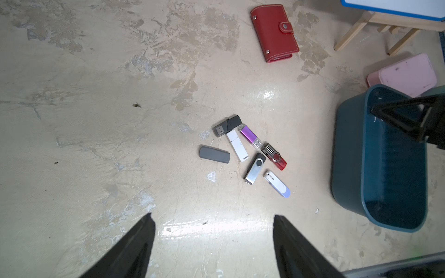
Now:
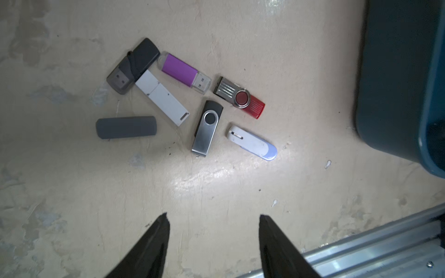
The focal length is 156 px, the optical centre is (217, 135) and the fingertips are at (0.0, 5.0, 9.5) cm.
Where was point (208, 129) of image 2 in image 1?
[257, 169]
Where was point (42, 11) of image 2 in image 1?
[193, 90]
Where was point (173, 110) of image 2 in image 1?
[241, 152]
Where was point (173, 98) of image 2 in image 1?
[242, 147]
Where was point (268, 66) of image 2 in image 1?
[289, 144]
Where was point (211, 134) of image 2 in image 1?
[257, 172]
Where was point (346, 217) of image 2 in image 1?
[327, 255]
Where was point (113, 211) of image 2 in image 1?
[187, 206]
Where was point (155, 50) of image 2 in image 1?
[240, 121]
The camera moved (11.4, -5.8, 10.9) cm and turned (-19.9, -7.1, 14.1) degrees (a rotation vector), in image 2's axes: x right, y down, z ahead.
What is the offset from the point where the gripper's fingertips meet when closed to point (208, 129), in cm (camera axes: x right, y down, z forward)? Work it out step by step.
Same point in image 1: (257, 169)
Lens distortion: small
With the camera's turn undone = (257, 169) rotated by (19.9, 7.1, -14.1) degrees = (279, 101)
Shift in x = 279 − 208 = 71 px
Pixels from centre = 279 − 217 = 62 px
Depth = (focal length × move right − pixels from centre × move ahead) ÷ shift = (156 × 11.4 − 62 × 10.9) ÷ 71 = (1778.4 − 675.8) ÷ 71 = 1102.6 ÷ 71 = 15.5 cm
Right of the camera = (x − centre x) × depth ÷ focal length = (208 − 217) × 15.5 ÷ 156 = -0.9 cm
Down from the camera = (y − centre y) × depth ÷ focal length = (129 − 135) × 15.5 ÷ 156 = -0.6 cm
Offset = (right, down, depth) − fingertips = (-0.9, -0.6, 15.5) − (0.0, 5.0, 9.5) = (-0.9, -5.6, 6.0) cm
Between the fingers? no
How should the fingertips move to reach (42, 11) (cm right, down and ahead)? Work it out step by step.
Same point in image 1: (193, 90)
Lens distortion: small
With the camera's turn undone = (193, 90) rotated by (19.9, 7.1, -14.1) degrees = (191, 30)
Shift in x = 191 − 42 = 149 px
Pixels from centre = 191 − 217 = -26 px
Depth = (focal length × move right − pixels from centre × move ahead) ÷ shift = (156 × 11.4 − (-26) × 10.9) ÷ 149 = (1778.4 − (-283.4)) ÷ 149 = 2061.8 ÷ 149 = 13.8 cm
Right of the camera ≈ -15.6 cm
Down from the camera ≈ -10.3 cm
Offset = (right, down, depth) − fingertips = (-15.6, -10.3, 13.8) − (0.0, 5.0, 9.5) = (-15.6, -15.3, 4.3) cm
Between the fingers? no
